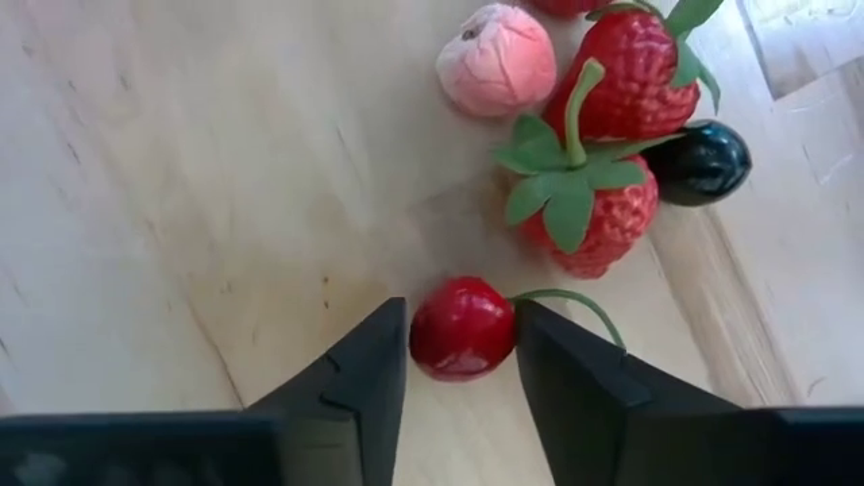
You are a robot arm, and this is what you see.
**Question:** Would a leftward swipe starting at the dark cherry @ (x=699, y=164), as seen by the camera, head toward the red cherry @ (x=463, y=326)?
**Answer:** Yes.

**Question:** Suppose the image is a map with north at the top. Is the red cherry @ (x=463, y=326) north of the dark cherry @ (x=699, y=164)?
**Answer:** No.

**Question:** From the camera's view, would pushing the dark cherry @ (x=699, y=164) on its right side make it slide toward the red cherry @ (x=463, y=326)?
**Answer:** Yes.

